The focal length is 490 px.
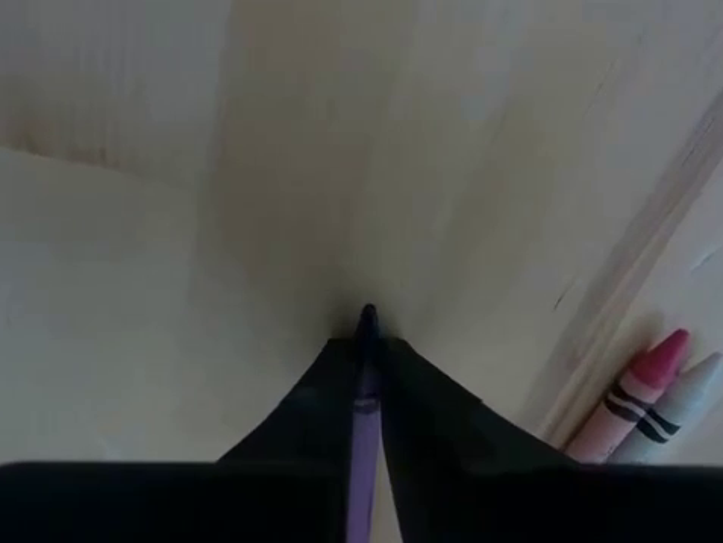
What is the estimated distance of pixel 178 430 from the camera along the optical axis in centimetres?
10.2

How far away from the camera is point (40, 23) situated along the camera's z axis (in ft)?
0.202

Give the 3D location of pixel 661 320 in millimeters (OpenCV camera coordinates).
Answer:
(65, 11, 112)

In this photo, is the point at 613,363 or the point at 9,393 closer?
the point at 9,393

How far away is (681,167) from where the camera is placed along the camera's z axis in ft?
0.305

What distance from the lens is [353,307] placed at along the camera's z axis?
0.311 feet

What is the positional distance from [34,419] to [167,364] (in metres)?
0.031

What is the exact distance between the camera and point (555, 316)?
106mm

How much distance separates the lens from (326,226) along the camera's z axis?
8.5cm

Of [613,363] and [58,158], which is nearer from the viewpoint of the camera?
[58,158]

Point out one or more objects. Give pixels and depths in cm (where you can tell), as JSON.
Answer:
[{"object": "pale crayon", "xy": [641, 384], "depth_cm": 11.6}, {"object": "purple crayon", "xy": [361, 408]}]

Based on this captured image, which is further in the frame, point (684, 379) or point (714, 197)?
point (684, 379)

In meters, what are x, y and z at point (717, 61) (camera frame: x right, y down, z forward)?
(0.057, -0.034, 0.084)

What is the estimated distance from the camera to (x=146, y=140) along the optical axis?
7.1 centimetres

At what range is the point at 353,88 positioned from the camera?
0.245 feet

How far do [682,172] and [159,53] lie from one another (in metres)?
0.091

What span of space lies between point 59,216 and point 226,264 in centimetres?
2.7

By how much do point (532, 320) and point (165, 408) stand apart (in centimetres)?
7.8
